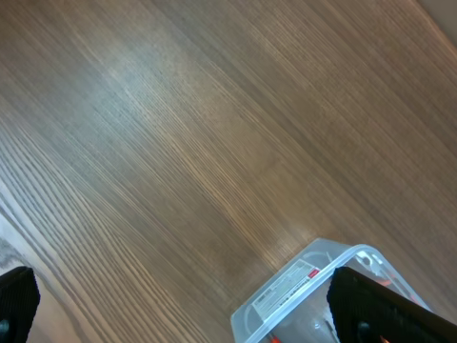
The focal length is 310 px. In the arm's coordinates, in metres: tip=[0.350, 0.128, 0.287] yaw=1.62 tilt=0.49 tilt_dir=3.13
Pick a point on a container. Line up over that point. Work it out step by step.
Container: pixel (284, 313)
Where the gripper would land: (178, 205)
Offset right in the image ≈ 0.104 m
Offset up in the image ≈ -0.097 m
Image right, in the arm's axes = (cos(yaw), sin(yaw)) = (cos(1.62), sin(1.62)) = (-0.049, 0.999)
Image up, in the arm's axes = (-sin(yaw), cos(yaw)) = (-0.999, -0.049)
Move = offset right × image right + offset up × image up = 0.104 × (-0.049, 0.999) + (-0.097) × (-0.999, -0.049) = (0.092, 0.109) m
New position = tip + move = (0.350, 0.128) + (0.092, 0.109) = (0.442, 0.237) m
Length of the move = √(0.092² + 0.109²) = 0.143 m
Already lined up (within 0.02 m)? 0.143 ≥ 0.02, so no
